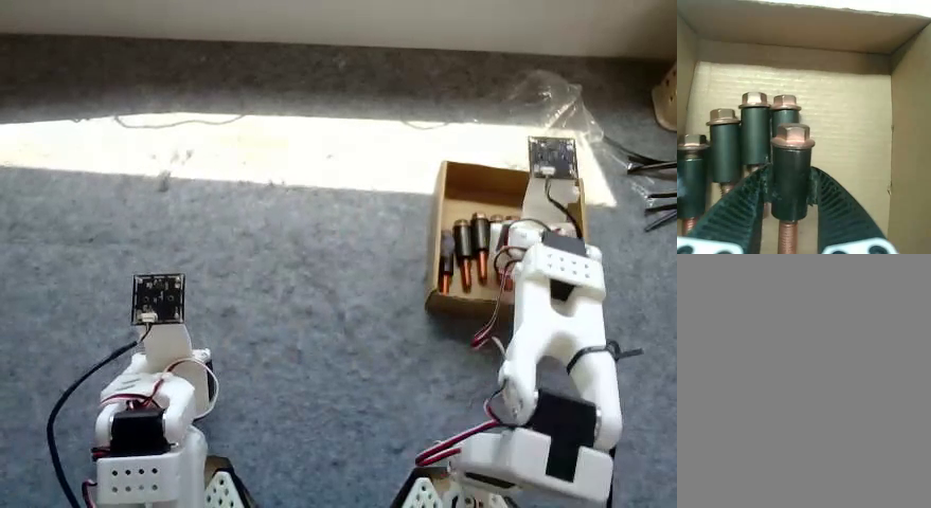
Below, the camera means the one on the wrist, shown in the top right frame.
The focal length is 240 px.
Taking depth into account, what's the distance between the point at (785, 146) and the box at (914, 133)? Approximately 8.4 cm
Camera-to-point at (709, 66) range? Approximately 16.5 cm
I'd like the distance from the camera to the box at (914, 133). Approximately 14.3 cm
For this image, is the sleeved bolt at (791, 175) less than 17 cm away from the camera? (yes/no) Yes
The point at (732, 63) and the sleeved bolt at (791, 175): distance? Approximately 10.0 cm
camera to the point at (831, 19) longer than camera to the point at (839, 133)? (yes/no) No
